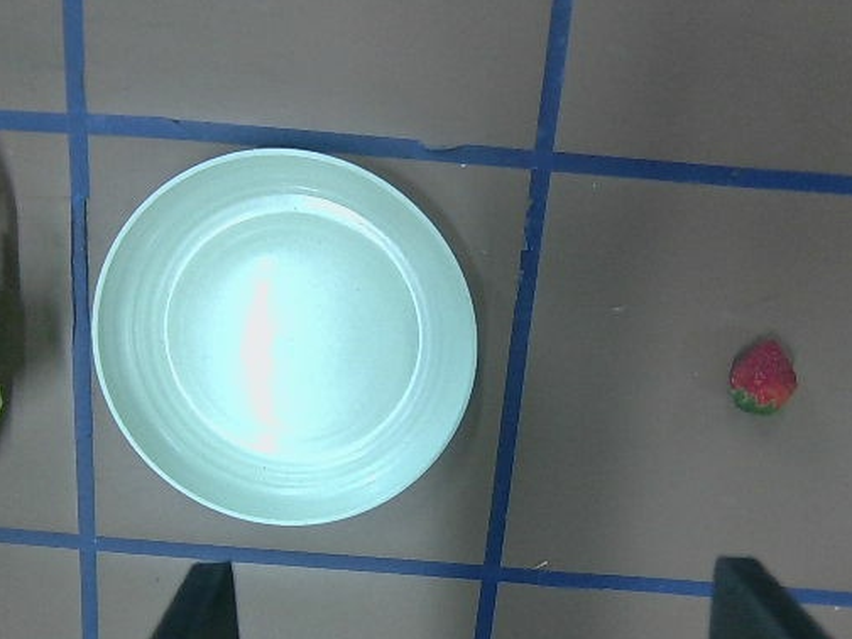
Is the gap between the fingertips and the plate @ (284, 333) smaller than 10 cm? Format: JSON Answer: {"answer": false}
